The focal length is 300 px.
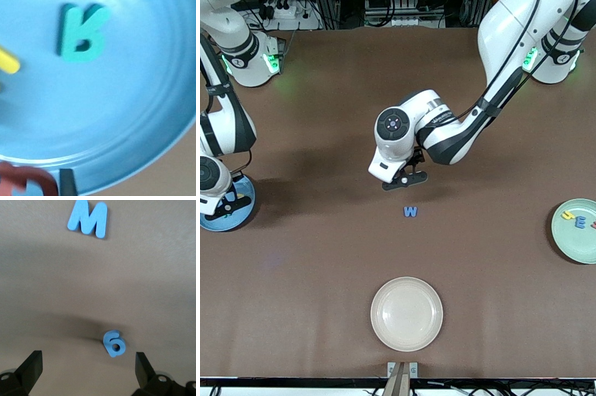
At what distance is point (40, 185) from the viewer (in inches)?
5.77

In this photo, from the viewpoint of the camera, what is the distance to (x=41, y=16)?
0.159 meters

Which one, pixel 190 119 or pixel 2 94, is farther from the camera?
pixel 190 119

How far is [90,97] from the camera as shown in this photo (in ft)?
0.675

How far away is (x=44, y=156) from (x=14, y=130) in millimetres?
34

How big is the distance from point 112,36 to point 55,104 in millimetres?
58

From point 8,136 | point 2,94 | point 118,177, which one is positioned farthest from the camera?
point 118,177

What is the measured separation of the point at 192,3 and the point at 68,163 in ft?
0.458

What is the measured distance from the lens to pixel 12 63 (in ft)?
0.530

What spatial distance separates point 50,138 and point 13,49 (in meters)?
0.077

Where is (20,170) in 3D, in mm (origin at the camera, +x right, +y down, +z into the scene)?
(-38, 35, 143)

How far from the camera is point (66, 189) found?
13.7 centimetres

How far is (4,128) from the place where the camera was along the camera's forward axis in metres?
0.196

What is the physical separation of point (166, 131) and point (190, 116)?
0.067ft

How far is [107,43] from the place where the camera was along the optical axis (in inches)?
7.25

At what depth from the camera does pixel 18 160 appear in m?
0.214

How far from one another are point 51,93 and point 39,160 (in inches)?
2.25

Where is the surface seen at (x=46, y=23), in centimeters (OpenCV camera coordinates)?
(-2.9, -4.2, 16.3)

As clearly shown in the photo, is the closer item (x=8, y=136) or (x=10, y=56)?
(x=10, y=56)

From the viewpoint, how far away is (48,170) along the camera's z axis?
8.87 inches

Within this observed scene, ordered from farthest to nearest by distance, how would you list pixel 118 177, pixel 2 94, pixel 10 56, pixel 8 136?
pixel 118 177, pixel 8 136, pixel 2 94, pixel 10 56

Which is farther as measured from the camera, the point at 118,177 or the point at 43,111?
the point at 118,177

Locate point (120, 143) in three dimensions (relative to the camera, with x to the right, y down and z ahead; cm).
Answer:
(1.6, 3.4, 23.6)
